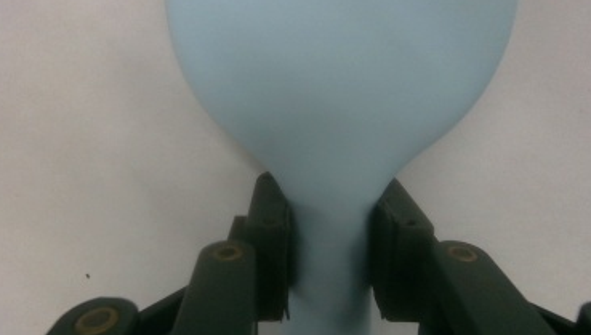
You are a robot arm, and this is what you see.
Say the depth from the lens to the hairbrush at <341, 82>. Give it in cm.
Somewhere near 7.6 centimetres.
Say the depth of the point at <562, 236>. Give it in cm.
Somewhere near 11.0 centimetres.
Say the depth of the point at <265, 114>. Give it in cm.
Somewhere near 8.1 centimetres.
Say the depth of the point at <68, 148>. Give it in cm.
Somewhere near 11.0 centimetres.
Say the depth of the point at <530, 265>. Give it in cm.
Somewhere near 11.2 centimetres.
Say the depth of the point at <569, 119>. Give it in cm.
Somewhere near 10.5 centimetres.
